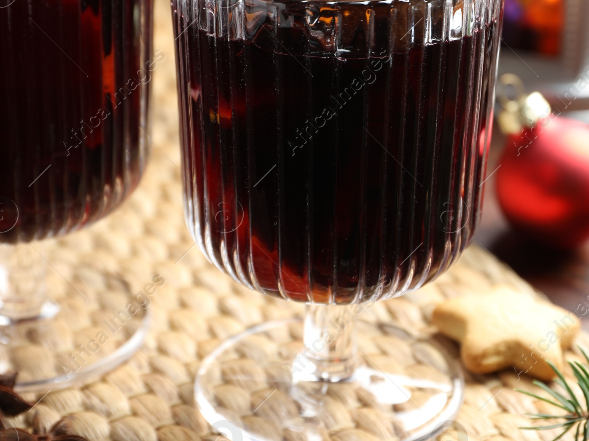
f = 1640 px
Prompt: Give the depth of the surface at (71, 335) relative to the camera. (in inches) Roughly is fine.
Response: 19

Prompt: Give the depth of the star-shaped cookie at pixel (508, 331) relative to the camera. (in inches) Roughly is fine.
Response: 18

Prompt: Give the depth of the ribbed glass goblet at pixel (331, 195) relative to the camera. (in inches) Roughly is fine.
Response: 16

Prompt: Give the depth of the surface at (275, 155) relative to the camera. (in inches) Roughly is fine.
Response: 16

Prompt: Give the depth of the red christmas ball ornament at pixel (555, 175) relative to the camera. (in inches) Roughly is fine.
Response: 20

